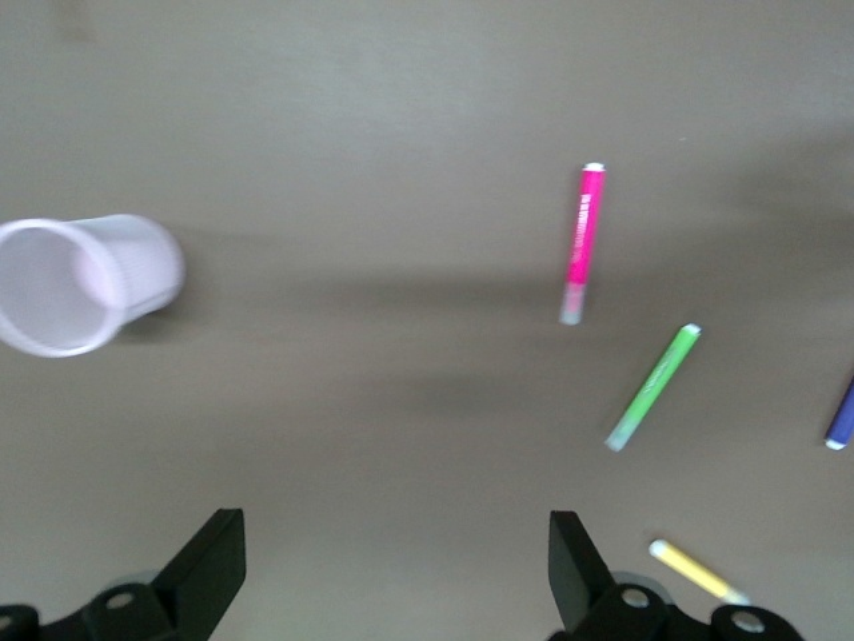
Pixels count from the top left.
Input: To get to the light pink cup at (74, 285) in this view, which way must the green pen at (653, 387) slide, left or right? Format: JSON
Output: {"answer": "left"}
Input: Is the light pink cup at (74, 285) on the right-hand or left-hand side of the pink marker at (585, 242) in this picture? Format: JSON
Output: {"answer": "left"}
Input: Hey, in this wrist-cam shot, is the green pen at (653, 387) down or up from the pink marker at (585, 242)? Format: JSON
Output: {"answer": "down"}
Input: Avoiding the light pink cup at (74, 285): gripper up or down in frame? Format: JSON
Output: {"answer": "down"}
